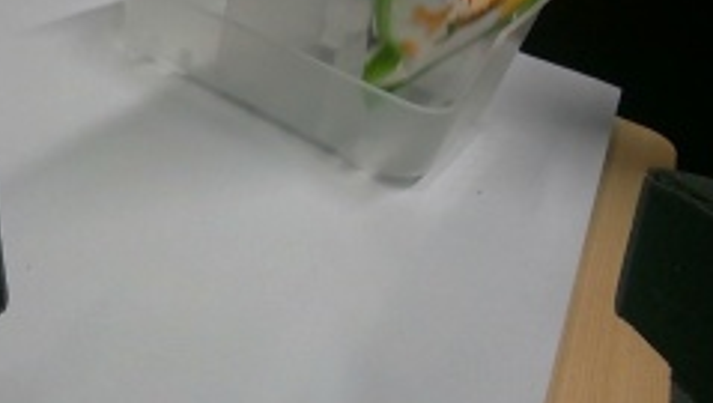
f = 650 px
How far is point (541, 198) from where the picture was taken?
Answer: Its depth is about 15.2 inches.
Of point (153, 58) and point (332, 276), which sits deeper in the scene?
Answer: Point (153, 58) is farther.
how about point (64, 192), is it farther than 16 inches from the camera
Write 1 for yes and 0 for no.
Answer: 0
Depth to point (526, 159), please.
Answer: Maybe 16.4 inches.
